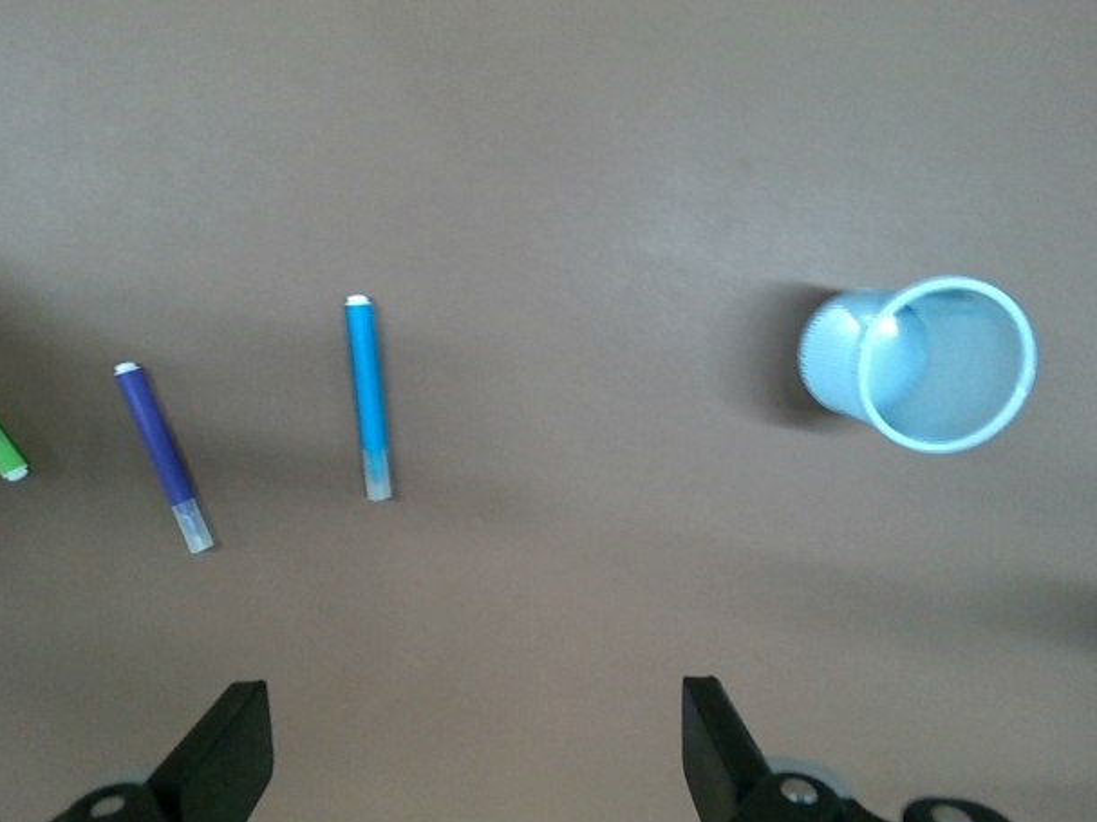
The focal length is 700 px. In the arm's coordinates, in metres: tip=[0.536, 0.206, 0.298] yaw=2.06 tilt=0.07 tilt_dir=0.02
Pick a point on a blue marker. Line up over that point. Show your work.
Blue marker: at (131, 378)
Going straight down, the gripper lands at: (516, 444)
Gap right in the picture ≈ -0.244 m
Gap up in the picture ≈ 0.048 m
Picture right, in the arm's axes = (cos(yaw), sin(yaw)) = (cos(2.06), sin(2.06)) = (-0.470, 0.883)
Picture up, in the arm's axes = (-sin(yaw), cos(yaw)) = (-0.883, -0.470)
Move = gap right × picture right + gap up × picture up = -0.244 × (-0.470, 0.883) + 0.048 × (-0.883, -0.470) = (0.072, -0.238) m
New position = tip + move = (0.536, 0.206) + (0.072, -0.238) = (0.608, -0.032) m
Length of the move = √(0.072² + (-0.238)²) = 0.249 m
Already lined up (within 0.02 m)? 0.249 ≥ 0.02, so no
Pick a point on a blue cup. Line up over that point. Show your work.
Blue cup: at (929, 362)
Going straight down, the gripper lands at: (516, 444)
Gap right in the picture ≈ 0.259 m
Gap up in the picture ≈ 0.052 m
Picture right, in the arm's axes = (cos(yaw), sin(yaw)) = (cos(2.06), sin(2.06)) = (-0.470, 0.883)
Picture up, in the arm's axes = (-sin(yaw), cos(yaw)) = (-0.883, -0.470)
Move = gap right × picture right + gap up × picture up = 0.259 × (-0.470, 0.883) + 0.052 × (-0.883, -0.470) = (-0.168, 0.204) m
New position = tip + move = (0.536, 0.206) + (-0.168, 0.204) = (0.368, 0.410) m
Length of the move = √((-0.168)² + 0.204²) = 0.264 m
Already lined up (within 0.02 m)? 0.264 ≥ 0.02, so no
